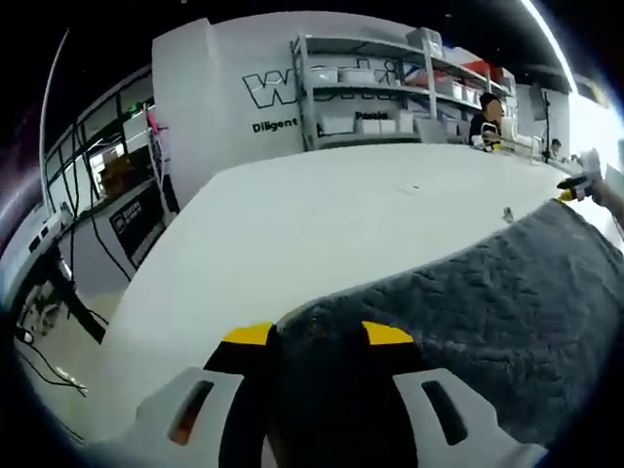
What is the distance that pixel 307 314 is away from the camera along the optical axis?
0.13 metres

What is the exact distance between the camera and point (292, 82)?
2.02m

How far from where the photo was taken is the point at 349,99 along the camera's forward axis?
2.28 metres

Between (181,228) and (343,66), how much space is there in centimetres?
287.1

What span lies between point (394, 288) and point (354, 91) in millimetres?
2897

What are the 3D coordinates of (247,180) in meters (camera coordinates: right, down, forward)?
(-0.191, -0.155, 0.550)

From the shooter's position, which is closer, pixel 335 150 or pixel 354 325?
pixel 354 325

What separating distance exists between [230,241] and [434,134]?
1.91 m

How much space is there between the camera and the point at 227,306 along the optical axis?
6.39 inches

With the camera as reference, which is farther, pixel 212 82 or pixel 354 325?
pixel 212 82

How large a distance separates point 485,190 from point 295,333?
443 mm

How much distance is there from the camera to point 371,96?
7.564ft

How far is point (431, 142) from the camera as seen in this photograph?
1.43 metres

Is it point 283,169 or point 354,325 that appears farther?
point 283,169

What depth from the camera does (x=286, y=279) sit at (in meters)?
0.19

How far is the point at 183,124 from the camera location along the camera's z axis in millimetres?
1807

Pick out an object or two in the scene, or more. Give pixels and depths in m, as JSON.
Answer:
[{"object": "towel", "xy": [469, 311], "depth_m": 0.110}]

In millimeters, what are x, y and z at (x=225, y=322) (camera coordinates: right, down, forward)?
(-73, 71, 148)
